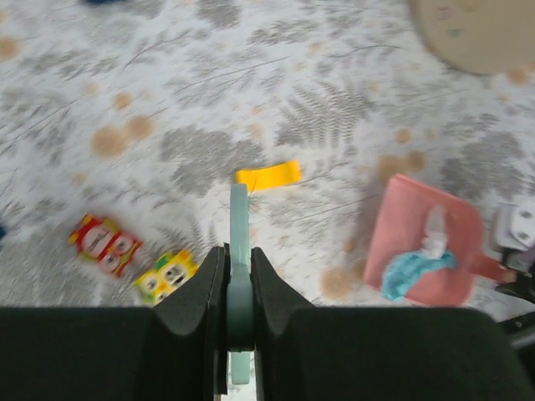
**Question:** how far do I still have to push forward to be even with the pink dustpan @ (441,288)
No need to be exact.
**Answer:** 12 cm.

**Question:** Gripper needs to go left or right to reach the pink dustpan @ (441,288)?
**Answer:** Right.

